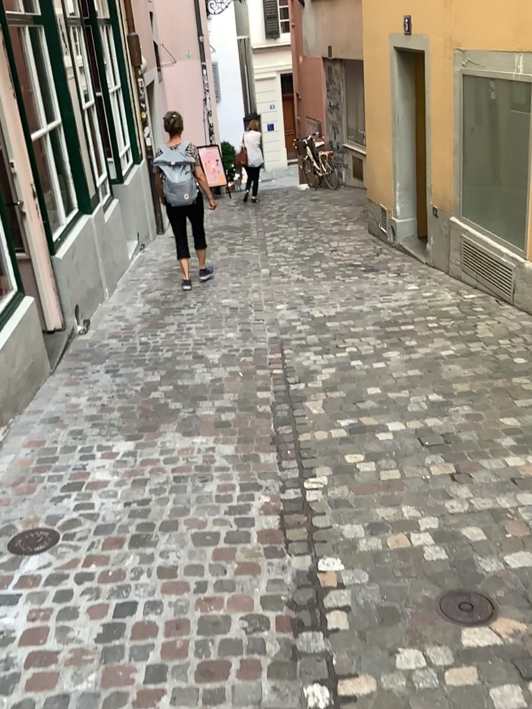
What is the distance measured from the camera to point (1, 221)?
4.31 m

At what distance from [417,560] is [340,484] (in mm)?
641

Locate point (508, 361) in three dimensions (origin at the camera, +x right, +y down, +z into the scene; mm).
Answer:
(1420, 39, 4415)

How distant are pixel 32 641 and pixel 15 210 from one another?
117 inches

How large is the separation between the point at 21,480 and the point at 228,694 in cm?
165

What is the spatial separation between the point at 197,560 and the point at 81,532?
504mm

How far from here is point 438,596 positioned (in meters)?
2.39

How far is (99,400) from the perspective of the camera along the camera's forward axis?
4.26 metres

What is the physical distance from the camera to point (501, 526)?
2.73 metres

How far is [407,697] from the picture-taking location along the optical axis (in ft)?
6.52

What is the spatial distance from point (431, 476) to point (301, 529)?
0.66m

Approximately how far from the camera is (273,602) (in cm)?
241

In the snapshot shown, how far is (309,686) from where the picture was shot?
2.05 m

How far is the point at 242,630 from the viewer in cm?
228

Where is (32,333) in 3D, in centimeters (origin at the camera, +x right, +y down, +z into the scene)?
(-142, -13, 452)

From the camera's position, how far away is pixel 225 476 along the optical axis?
130 inches

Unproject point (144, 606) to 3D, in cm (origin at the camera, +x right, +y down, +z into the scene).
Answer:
(-39, 81, 240)

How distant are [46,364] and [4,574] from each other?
2.41 meters
